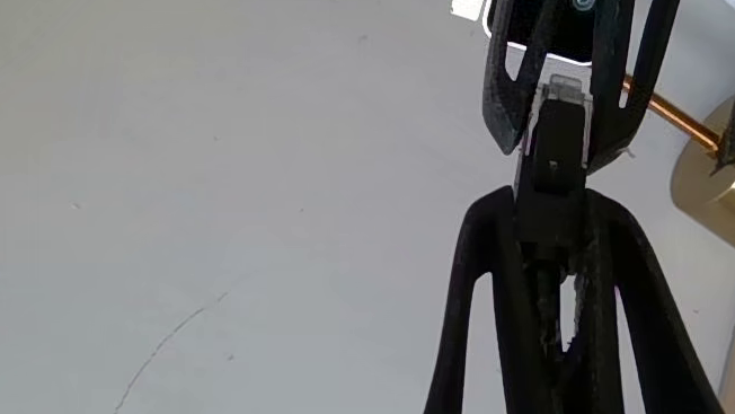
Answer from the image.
Estimate the distance from the camera to pixel (693, 81). I need it in centimeters.

65.6 centimetres

Estimate the distance from the camera to pixel (104, 287). I need it in centimeters.

45.9 centimetres

Estimate the distance from the camera to pixel (414, 17). I need it in centimeters.

59.8 centimetres

Estimate the distance from the camera to pixel (726, 345). I need it in centimeters.

56.0 centimetres

Estimate the distance from the camera to pixel (173, 248). I need it in centimeters.

47.8 centimetres

Estimate the distance from the camera to pixel (525, 119). I need it in centimeters.

13.8 centimetres

